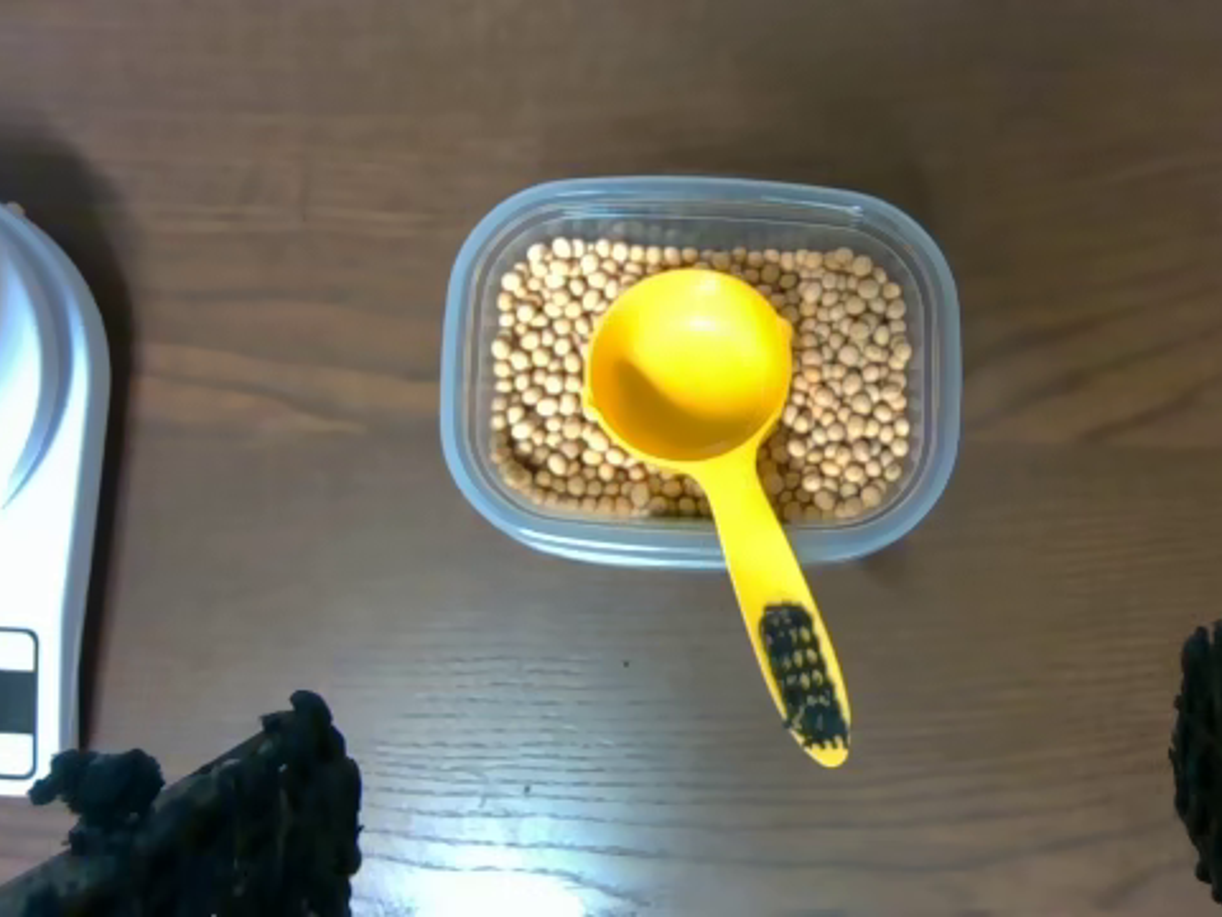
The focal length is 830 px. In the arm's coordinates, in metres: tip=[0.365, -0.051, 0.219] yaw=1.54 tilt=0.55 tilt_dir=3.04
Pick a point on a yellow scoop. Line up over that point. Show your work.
Yellow scoop: pixel (686, 385)
Spot straight below the gripper: (709, 613)
Error right in the picture ≈ -0.008 m
Error up in the picture ≈ 0.078 m
Picture right, in the arm's axes = (cos(yaw), sin(yaw)) = (cos(1.54), sin(1.54)) = (0.031, 1.000)
Picture up, in the arm's axes = (-sin(yaw), cos(yaw)) = (-1.000, 0.031)
Move = error right × picture right + error up × picture up = -0.008 × (0.031, 1.000) + 0.078 × (-1.000, 0.031) = (-0.078, -0.006) m
New position = tip + move = (0.365, -0.051) + (-0.078, -0.006) = (0.287, -0.057) m
Distance to move = √((-0.078)² + (-0.006)²) = 0.078 m
Lined up before the move (within 0.02 m)? 0.078 ≥ 0.02, so no
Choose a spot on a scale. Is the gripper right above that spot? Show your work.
Scale: pixel (14, 472)
Spot straight below the gripper: (709, 613)
Error right in the picture ≈ -0.244 m
Error up in the picture ≈ 0.050 m
Picture right, in the arm's axes = (cos(yaw), sin(yaw)) = (cos(1.54), sin(1.54)) = (0.031, 1.000)
Picture up, in the arm's axes = (-sin(yaw), cos(yaw)) = (-1.000, 0.031)
Move = error right × picture right + error up × picture up = -0.244 × (0.031, 1.000) + 0.050 × (-1.000, 0.031) = (-0.058, -0.242) m
New position = tip + move = (0.365, -0.051) + (-0.058, -0.242) = (0.307, -0.293) m
Distance to move = √((-0.058)² + (-0.242)²) = 0.249 m
Lined up (within 0.02 m)? 0.249 ≥ 0.02, so no
